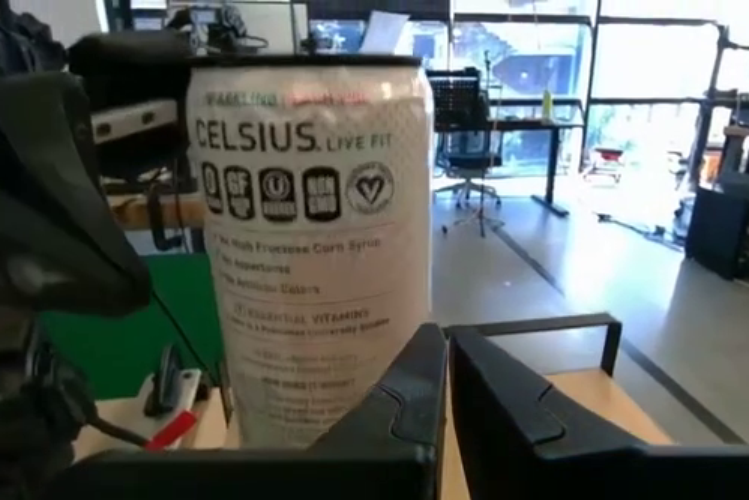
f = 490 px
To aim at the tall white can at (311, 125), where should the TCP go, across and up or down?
1.2 inches to the left, then 1.9 inches up

